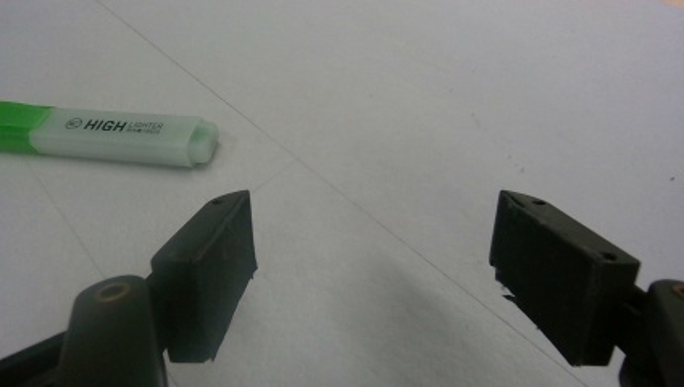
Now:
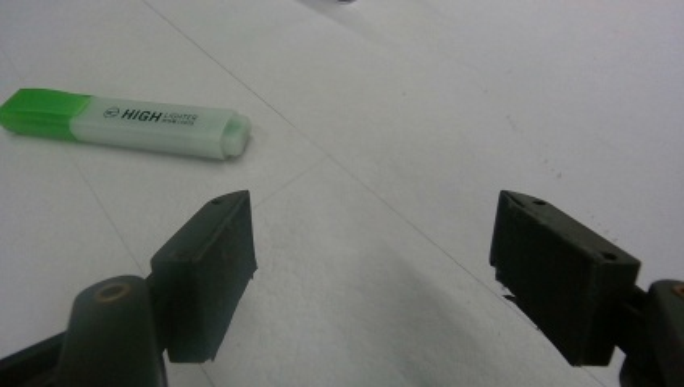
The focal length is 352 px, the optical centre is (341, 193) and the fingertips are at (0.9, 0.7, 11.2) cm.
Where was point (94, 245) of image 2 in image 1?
[58, 260]
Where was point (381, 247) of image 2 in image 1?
[352, 248]
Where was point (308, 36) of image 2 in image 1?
[276, 40]
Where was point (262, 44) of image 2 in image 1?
[229, 50]
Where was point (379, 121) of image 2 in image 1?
[348, 123]
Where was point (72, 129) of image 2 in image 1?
[32, 142]
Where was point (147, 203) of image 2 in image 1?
[113, 215]
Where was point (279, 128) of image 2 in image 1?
[248, 133]
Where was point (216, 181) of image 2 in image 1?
[185, 189]
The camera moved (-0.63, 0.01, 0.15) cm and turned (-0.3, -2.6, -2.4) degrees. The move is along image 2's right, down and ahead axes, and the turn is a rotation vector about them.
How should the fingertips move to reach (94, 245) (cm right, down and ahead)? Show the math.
Same point in image 1: (58, 260)
Lens distortion: small
Without the rotation = (58, 260) rotated by (0.3, 2.6, 2.4) degrees = (81, 245)
Disparity in x = 81 - 94 = -13 px
Pixels from centre = 81 - 341 = -260 px
Depth = (focal length * move right - pixels from centre * move ahead) / disparity = (352 * (-0.63) - (-260) * 0.15) / (-13) = (-221.76 - (-39)) / (-13) = -182.76 / (-13) = 14.1 cm
Right of the camera = (x - centre x) * depth / focal length = (94 - 341) * 14.1 / 352 = -9.9 cm
Down from the camera = (y - centre y) * depth / focal length = (245 - 193) * 14.1 / 352 = 2.1 cm
Offset = (right, down, depth) - fingertips = (-9.9, 2.1, 14.1) - (0.9, 0.7, 11.2) = (-10.8, 1.4, 2.9) cm
If I closed now, would that point be between the fingertips? no
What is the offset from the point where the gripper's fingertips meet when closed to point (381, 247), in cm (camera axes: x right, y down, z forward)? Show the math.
Same point in image 1: (352, 248)
Lens distortion: small
Without the rotation = (352, 248) rotated by (0.3, 2.6, 2.4) degrees = (366, 247)
Disparity in x = 366 - 381 = -15 px
Pixels from centre = 366 - 341 = 25 px
Depth = (focal length * move right - pixels from centre * move ahead) / disparity = (352 * (-0.63) - 25 * 0.15) / (-15) = (-221.76 - 3.75) / (-15) = -225.51 / (-15) = 15.0 cm
Right of the camera = (x - centre x) * depth / focal length = (381 - 341) * 15.0 / 352 = 1.7 cm
Down from the camera = (y - centre y) * depth / focal length = (247 - 193) * 15.0 / 352 = 2.3 cm
Offset = (right, down, depth) - fingertips = (1.7, 2.3, 15.0) - (0.9, 0.7, 11.2) = (0.8, 1.6, 3.8) cm
If I closed now, would that point be between the fingertips? no
